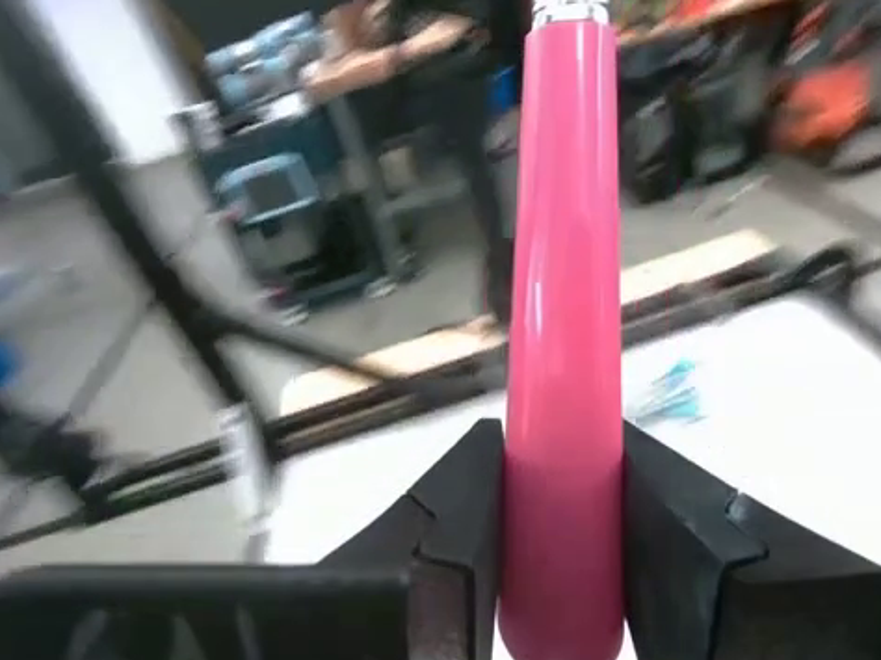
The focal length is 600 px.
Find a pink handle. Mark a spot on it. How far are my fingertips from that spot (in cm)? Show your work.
Where the fingertips would meet: at (547, 440), depth ≈ 10.9 cm
Pink handle: at (564, 579), depth ≈ 8.3 cm
Ahead = object depth − fingertip depth = 8.3 − 10.9 = -2.6 cm
Right of the fingertips ≈ 0.0 cm
Down from the fingertips ≈ 1.5 cm
Straight-line distance = √(ahead² + right² + down²) = √((-2.6)² + 0.0² + 1.5²) = 3.0 cm
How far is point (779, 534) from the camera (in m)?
0.064
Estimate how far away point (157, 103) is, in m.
4.756
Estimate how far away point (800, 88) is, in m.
2.791
